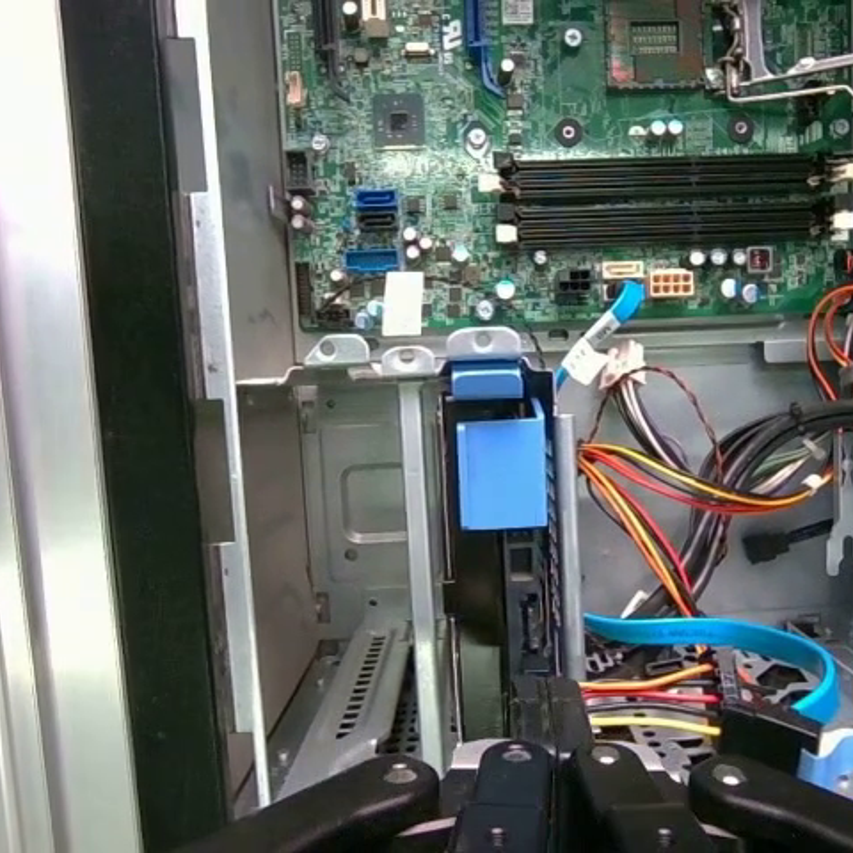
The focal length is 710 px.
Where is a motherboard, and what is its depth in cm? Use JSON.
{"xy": [500, 160], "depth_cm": 27.9}
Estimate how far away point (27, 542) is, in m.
0.322
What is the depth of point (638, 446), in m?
0.319
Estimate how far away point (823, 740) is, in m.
0.121
